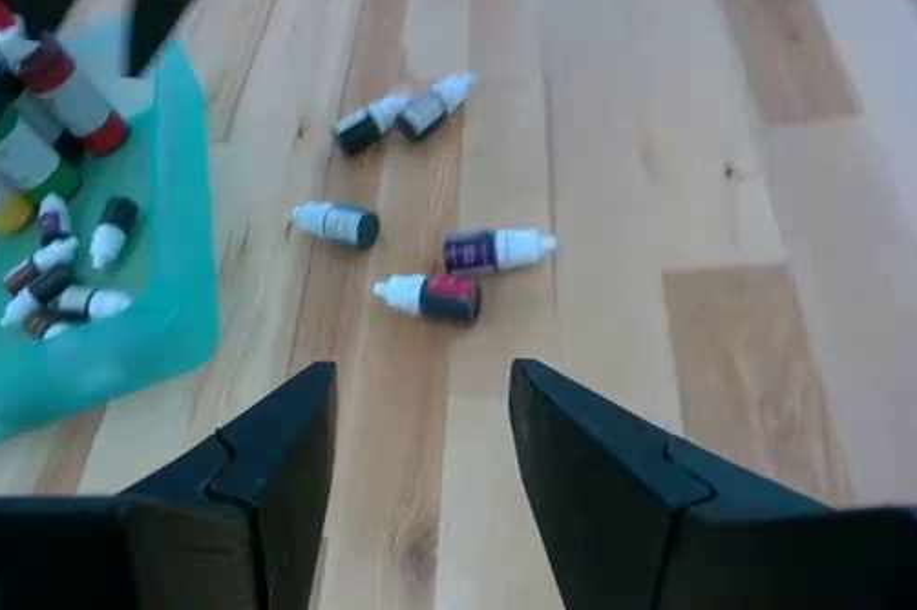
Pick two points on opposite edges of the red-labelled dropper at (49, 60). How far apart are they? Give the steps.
Actual span ~ 3.3 cm
Endpoints: (25, 85), (63, 48)
Apparent span = sqrt((63 - 25)**2 + (85 - 48)**2) = 53 px
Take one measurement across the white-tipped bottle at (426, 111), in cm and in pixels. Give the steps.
Actual span ~ 5.0 cm
Endpoints: (404, 134), (465, 73)
Apparent span = sqrt((465 - 404)**2 + (134 - 73)**2) = 86 px
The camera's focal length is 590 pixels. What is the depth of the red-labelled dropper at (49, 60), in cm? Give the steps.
Distance = focal length * actual span / apparent span = 590 * 3.3 / 53 = 36.7 cm
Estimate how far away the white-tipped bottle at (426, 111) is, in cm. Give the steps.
Distance = focal length * actual span / apparent span = 590 * 5.0 / 86 = 34.3 cm
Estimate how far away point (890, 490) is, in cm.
18.5
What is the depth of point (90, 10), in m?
0.56
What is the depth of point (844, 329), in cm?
21.3
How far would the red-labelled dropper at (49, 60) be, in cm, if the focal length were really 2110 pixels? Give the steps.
Distance = focal length * actual span / apparent span = 2110 * 3.3 / 53 = 131.4 cm
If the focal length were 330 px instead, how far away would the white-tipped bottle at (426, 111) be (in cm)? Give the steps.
Distance = focal length * actual span / apparent span = 330 * 5.0 / 86 = 19.2 cm
